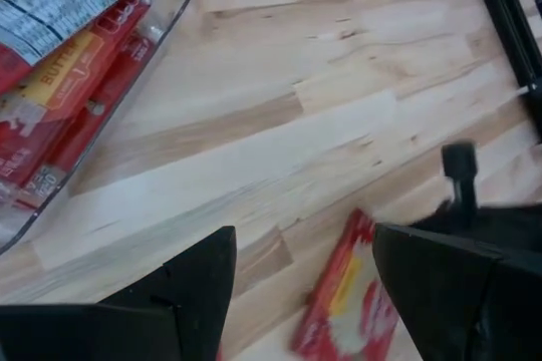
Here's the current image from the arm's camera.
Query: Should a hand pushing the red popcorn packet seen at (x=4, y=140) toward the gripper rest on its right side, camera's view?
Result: No
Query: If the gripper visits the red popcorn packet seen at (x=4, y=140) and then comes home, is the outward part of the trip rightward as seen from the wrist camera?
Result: No
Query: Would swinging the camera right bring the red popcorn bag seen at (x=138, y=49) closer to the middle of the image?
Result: No
